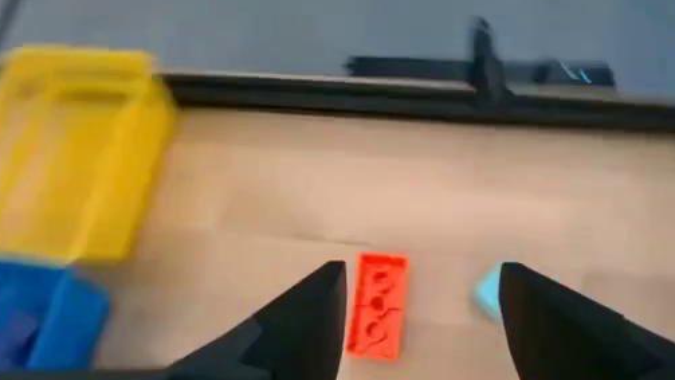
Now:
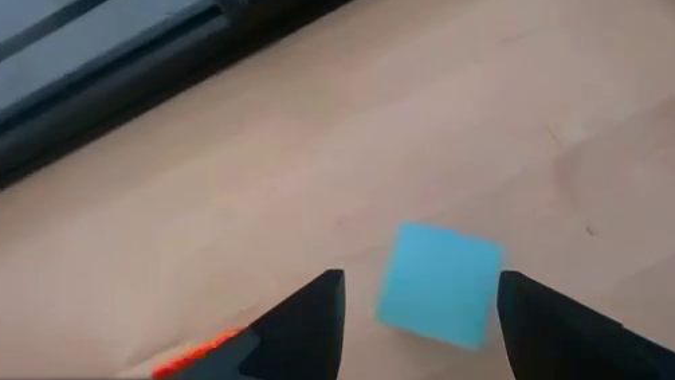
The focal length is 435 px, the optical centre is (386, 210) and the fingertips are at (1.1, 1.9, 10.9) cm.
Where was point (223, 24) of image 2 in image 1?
[471, 108]
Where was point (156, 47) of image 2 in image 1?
[431, 98]
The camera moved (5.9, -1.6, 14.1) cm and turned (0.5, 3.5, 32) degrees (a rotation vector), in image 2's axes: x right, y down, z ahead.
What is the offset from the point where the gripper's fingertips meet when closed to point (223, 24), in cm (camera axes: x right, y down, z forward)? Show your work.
Same point in image 1: (471, 108)
Lens distortion: small
With the camera's turn undone = (471, 108) rotated by (-0.5, -3.5, -32) degrees = (380, 90)
Parallax in x = 380 - 223 = 157 px
Pixels from centre = 380 - 386 = -6 px
Depth = (focal length · move right - pixels from centre · move ahead) / parallax = (435 · 5.9 - (-6) · 14.1) / 157 = (2566.5 - (-84.6)) / 157 = 2651.1 / 157 = 16.9 cm
Right of the camera = (x - centre x) · depth / focal length = (223 - 386) · 16.9 / 435 = -6.3 cm
Down from the camera = (y - centre y) · depth / focal length = (24 - 210) · 16.9 / 435 = -7.2 cm
Offset = (right, down, depth) - fingertips = (-6.3, -7.2, 16.9) - (1.1, 1.9, 10.9) = (-7.4, -9.1, 6.0) cm
Between the fingers? no
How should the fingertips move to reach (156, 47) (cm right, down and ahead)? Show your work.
Same point in image 1: (431, 98)
Lens distortion: small
With the camera's turn undone = (431, 98) rotated by (-0.5, -3.5, -32) degrees = (341, 102)
Parallax in x = 341 - 156 = 185 px
Pixels from centre = 341 - 386 = -45 px
Depth = (focal length · move right - pixels from centre · move ahead) / parallax = (435 · 5.9 - (-45) · 14.1) / 185 = (2566.5 - (-634.5)) / 185 = 3201 / 185 = 17.3 cm
Right of the camera = (x - centre x) · depth / focal length = (156 - 386) · 17.3 / 435 = -9.1 cm
Down from the camera = (y - centre y) · depth / focal length = (47 - 210) · 17.3 / 435 = -6.5 cm
Offset = (right, down, depth) - fingertips = (-9.1, -6.5, 17.3) - (1.1, 1.9, 10.9) = (-10.2, -8.4, 6.4) cm
Between the fingers? no
